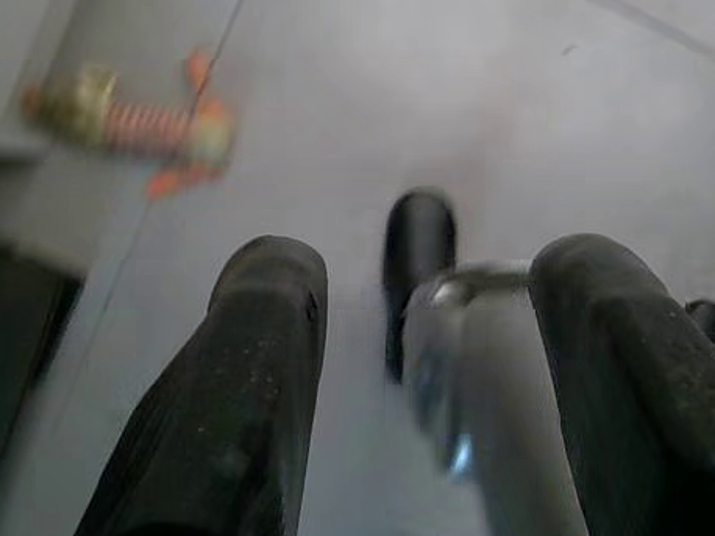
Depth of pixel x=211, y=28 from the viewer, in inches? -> Pixel x=211, y=28 sits about 23.1 in away.
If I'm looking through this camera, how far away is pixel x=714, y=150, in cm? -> Roughly 61.1 cm from the viewpoint.
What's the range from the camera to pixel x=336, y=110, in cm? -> Close to 60.0 cm.
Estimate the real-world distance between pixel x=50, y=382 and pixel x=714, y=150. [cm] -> Just about 69.1 cm.
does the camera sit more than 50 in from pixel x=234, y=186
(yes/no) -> No
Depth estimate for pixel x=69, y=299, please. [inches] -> 24.5 in, roughly.
